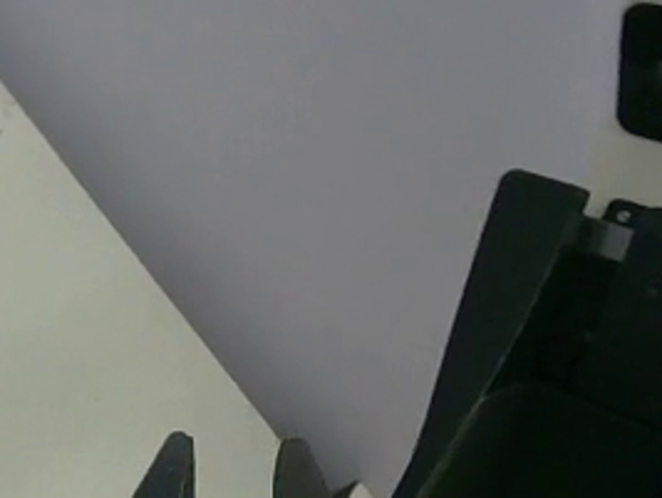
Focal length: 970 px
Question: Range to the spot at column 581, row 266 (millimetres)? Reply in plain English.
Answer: About 250 millimeters from the camera.

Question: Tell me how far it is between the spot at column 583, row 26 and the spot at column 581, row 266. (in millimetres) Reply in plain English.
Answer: Somewhere around 520 millimeters.

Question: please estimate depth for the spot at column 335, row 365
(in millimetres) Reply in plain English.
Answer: 847 millimeters from the camera.

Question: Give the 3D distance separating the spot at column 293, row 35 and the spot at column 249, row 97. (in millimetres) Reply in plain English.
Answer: About 62 millimeters apart.

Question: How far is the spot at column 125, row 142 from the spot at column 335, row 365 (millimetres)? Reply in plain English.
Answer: The distance is about 267 millimeters.

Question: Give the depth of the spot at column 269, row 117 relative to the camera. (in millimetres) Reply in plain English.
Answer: Depth: 808 millimeters.

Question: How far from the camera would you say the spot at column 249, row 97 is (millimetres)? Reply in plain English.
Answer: 809 millimeters from the camera.

